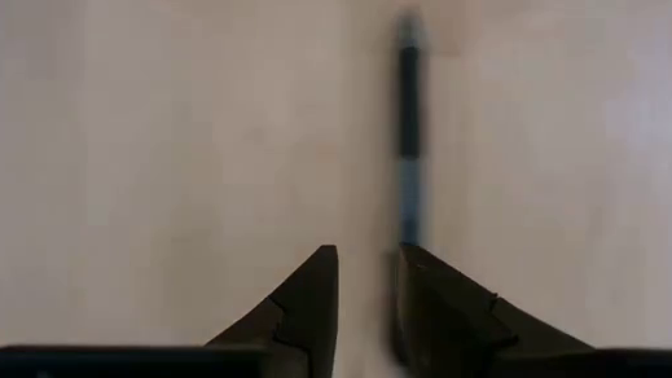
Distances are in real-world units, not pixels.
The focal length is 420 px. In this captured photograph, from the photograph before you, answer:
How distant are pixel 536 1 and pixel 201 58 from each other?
0.132m

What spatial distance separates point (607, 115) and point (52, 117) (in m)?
0.211

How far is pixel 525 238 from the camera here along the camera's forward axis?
16.6cm

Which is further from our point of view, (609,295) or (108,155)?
(609,295)

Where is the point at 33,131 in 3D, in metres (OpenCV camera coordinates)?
(-0.107, -0.020, 0.143)

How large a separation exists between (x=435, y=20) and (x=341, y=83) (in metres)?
0.045

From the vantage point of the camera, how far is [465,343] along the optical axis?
0.200ft

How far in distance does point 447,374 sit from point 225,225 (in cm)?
10.4

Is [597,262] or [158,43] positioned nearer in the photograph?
[158,43]

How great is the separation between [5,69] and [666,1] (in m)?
0.255

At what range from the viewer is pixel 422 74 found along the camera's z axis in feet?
0.523

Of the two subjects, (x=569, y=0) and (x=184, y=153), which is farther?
(x=569, y=0)

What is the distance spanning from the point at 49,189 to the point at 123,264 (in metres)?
0.037

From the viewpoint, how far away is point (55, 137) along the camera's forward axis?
0.471 feet

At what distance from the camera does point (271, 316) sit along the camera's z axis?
66 millimetres

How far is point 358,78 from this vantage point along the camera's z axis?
0.158m

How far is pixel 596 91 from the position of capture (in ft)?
0.559

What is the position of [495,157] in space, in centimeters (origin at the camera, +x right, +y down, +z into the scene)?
(6.1, -1.2, 16.4)

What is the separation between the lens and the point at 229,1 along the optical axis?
0.499 feet

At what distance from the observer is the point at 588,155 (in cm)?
17.0

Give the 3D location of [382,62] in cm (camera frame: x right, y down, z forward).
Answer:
(1.7, -4.8, 15.9)
